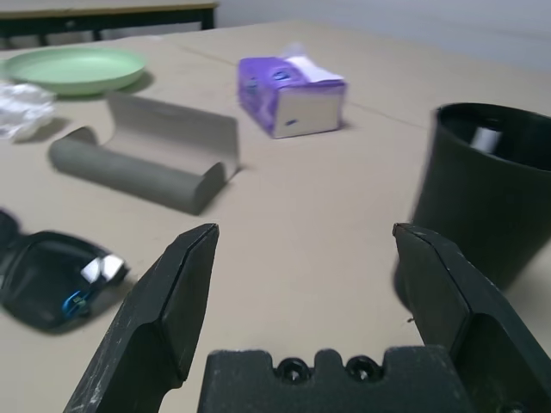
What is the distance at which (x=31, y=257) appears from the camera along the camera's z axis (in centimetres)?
20.1

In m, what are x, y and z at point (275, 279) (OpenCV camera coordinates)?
(0.002, 0.049, 0.222)

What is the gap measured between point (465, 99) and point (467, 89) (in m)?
0.072

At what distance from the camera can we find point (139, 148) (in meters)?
0.346

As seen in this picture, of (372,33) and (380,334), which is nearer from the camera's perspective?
(380,334)

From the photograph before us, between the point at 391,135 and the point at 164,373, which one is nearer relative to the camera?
the point at 164,373

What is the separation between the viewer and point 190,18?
4.246ft

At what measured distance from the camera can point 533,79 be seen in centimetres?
75.4

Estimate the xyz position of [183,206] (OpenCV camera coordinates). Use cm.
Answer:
(-6.9, 0.1, 26.8)

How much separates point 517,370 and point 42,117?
1.385ft

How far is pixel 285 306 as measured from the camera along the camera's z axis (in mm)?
205

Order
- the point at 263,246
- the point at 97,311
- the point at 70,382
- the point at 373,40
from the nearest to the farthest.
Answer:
the point at 70,382 → the point at 97,311 → the point at 263,246 → the point at 373,40

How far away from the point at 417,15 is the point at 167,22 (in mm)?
858

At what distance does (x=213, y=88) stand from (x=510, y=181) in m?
0.462

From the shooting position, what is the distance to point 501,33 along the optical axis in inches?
34.72

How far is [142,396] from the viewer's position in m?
0.074

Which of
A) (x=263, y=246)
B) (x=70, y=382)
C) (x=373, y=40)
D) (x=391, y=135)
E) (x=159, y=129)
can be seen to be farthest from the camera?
(x=373, y=40)

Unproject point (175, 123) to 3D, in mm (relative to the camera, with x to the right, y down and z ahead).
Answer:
(-94, -80, 332)

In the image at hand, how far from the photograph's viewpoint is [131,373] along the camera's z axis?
0.070 meters

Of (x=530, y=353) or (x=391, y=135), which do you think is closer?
(x=530, y=353)

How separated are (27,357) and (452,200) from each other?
0.728ft

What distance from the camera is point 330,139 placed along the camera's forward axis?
1.340 feet

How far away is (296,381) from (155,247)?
197mm
